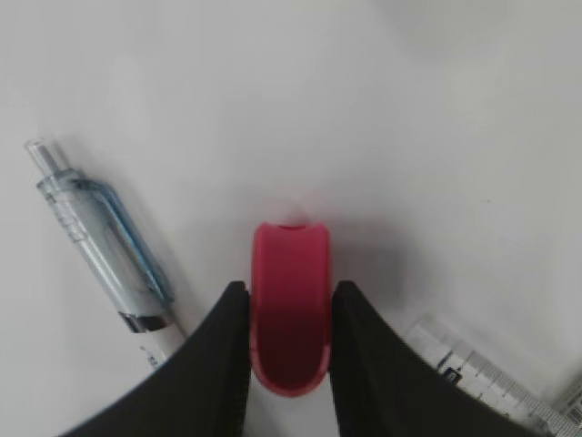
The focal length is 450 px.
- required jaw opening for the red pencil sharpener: 0.019 m
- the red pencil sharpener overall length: 0.040 m
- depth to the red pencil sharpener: 0.104 m
